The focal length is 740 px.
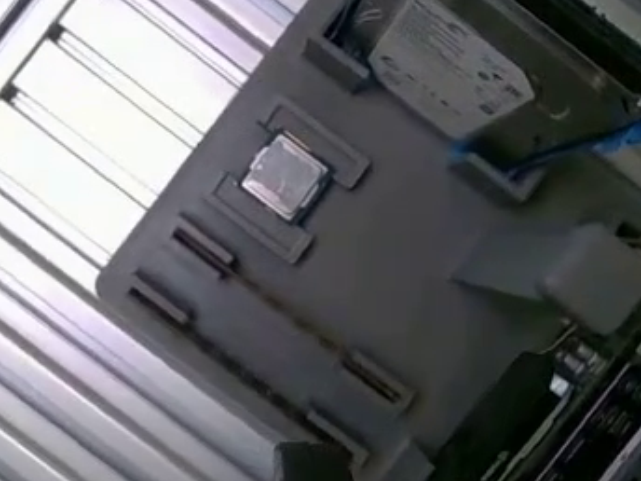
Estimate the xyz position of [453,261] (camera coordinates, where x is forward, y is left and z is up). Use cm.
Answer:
(38.2, -6.7, -1.1)

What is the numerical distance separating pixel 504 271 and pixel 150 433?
196 millimetres

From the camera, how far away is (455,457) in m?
0.337

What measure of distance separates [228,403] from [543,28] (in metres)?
0.238

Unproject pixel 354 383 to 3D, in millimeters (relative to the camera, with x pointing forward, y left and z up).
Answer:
(363, -16, -70)

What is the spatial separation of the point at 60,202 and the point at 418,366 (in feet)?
0.661

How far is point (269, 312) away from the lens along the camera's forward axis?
371 mm

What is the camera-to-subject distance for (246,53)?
14.86 inches

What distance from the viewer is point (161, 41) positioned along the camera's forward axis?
0.373 meters

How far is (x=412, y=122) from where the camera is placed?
1.241 ft

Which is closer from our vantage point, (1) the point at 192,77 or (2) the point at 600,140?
(2) the point at 600,140

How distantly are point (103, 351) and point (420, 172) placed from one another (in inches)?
7.34

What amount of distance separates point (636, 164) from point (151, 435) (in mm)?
290

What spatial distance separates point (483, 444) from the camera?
324 mm

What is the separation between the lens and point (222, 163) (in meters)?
0.367

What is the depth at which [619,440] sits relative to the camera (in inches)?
13.83

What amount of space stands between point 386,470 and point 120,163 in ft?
0.683

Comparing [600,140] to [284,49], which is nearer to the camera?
[600,140]

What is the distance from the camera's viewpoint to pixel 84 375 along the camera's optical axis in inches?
14.65

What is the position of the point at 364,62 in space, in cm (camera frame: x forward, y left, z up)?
(35.3, -2.0, 8.4)
